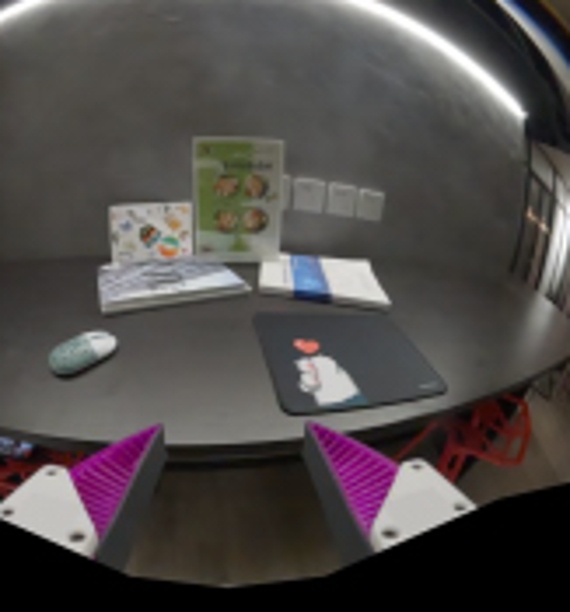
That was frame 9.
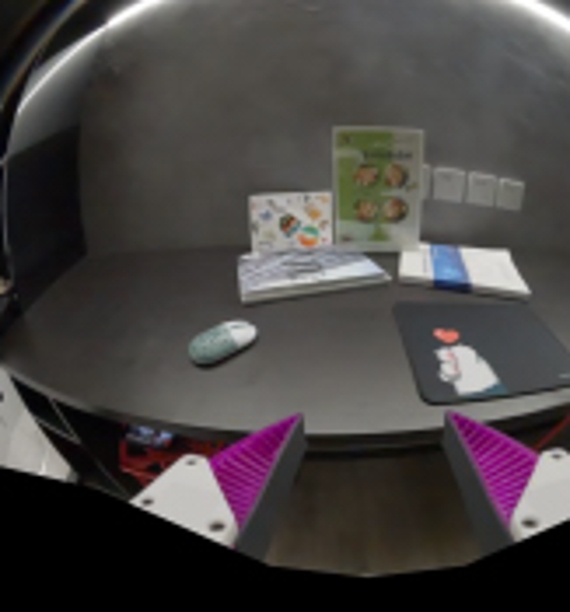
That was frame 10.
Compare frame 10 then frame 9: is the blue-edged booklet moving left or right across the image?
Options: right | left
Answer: left
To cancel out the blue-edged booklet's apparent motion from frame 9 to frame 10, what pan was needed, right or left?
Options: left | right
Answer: right
